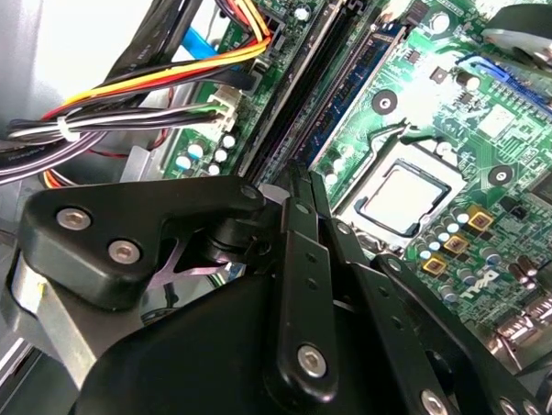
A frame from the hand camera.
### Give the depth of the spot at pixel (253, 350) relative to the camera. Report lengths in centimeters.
6.9

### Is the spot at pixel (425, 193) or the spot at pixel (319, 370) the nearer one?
spot at pixel (319, 370)

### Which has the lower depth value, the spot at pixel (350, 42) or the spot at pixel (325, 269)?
spot at pixel (325, 269)

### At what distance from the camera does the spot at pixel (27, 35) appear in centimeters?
18.4

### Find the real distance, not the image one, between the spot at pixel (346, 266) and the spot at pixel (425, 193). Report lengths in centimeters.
10.8

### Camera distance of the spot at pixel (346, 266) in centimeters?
10.4

